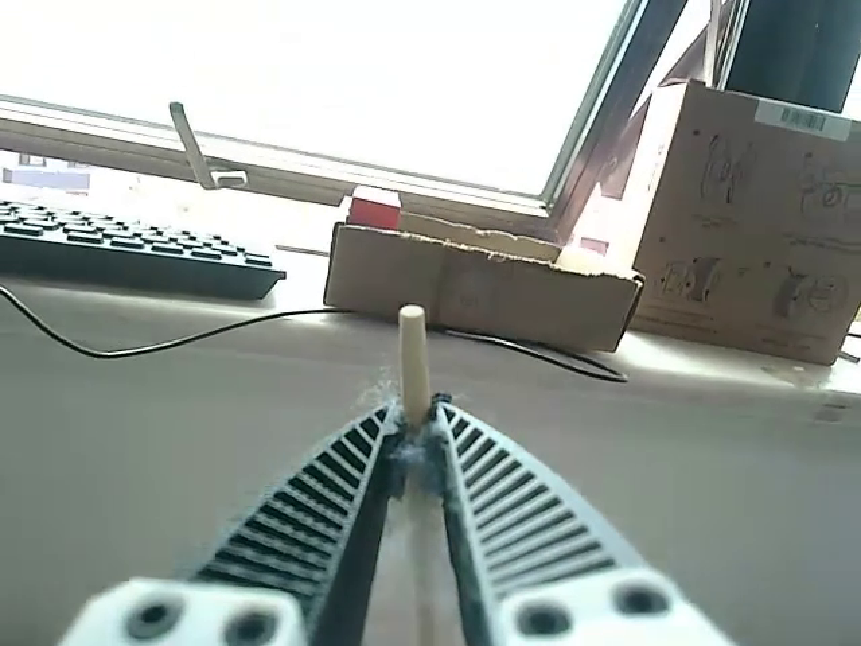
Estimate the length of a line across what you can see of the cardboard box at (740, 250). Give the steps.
Real span ≈ 17.8 cm
Endpoints: (719, 344), (774, 101)
Apparent span = √((774 - 719)² + (344 - 101)²) = 249 px
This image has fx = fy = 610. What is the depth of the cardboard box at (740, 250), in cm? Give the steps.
Distance from the camera = focal length · real span / apparent span = 610 · 17.8 / 249 = 43.6 cm
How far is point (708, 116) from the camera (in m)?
0.417
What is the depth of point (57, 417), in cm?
34.6
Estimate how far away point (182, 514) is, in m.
0.382
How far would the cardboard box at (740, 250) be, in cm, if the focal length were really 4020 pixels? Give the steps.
Distance from the camera = focal length · real span / apparent span = 4020 · 17.8 / 249 = 287.4 cm
